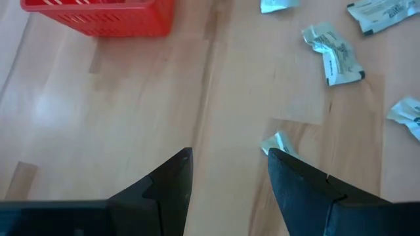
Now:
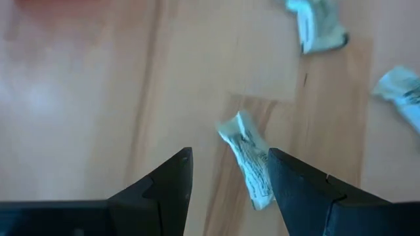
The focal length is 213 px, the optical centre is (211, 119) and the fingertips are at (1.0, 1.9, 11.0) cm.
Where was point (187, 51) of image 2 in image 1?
[234, 83]
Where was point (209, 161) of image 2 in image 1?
[253, 172]
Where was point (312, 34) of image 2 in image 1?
[335, 71]
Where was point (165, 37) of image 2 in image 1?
[216, 71]
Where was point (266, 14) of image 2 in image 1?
[297, 54]
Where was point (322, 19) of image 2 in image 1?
[343, 59]
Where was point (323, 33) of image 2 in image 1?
[344, 70]
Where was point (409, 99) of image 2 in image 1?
[418, 123]
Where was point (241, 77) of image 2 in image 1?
[278, 104]
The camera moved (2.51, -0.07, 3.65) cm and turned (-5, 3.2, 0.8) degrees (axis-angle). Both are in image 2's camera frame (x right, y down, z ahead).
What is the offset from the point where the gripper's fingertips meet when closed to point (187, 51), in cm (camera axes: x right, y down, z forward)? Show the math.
In image 1: (234, 83)
Lens distortion: small
With the camera's turn undone = (234, 83) rotated by (5, -3.2, -0.8) degrees = (222, 64)
Shift in x = 222 - 187 = 35 px
Pixels from centre = 222 - 211 = 11 px
Depth = (focal length × move right - pixels from centre × move ahead) / shift = (213 × 2.51 - 11 × 3.65) / 35 = (534.63 - 40.15) / 35 = 494.48 / 35 = 14.1 cm
Right of the camera = (x - centre x) × depth / focal length = (187 - 211) × 14.1 / 213 = -1.6 cm
Down from the camera = (y - centre y) × depth / focal length = (51 - 119) × 14.1 / 213 = -4.5 cm
From the fingertips = (right, down, depth) - fingertips = (-1.6, -4.5, 14.1) - (1.0, 1.9, 11.0) = (-2.6, -6.4, 3.1) cm
Between the fingers? no
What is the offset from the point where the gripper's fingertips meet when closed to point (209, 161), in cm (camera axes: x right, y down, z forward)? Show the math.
In image 1: (253, 172)
Lens distortion: small
With the camera's turn undone = (253, 172) rotated by (5, -3.2, -0.8) degrees = (241, 152)
Shift in x = 241 - 209 = 32 px
Pixels from centre = 241 - 211 = 30 px
Depth = (focal length × move right - pixels from centre × move ahead) / shift = (213 × 2.51 - 30 × 3.65) / 32 = (534.63 - 109.5) / 32 = 425.13 / 32 = 13.3 cm
Right of the camera = (x - centre x) × depth / focal length = (209 - 211) × 13.3 / 213 = -0.1 cm
Down from the camera = (y - centre y) × depth / focal length = (161 - 119) × 13.3 / 213 = 2.6 cm
From the fingertips = (right, down, depth) - fingertips = (-0.1, 2.6, 13.3) - (1.0, 1.9, 11.0) = (-1.1, 0.7, 2.3) cm
Between the fingers? no
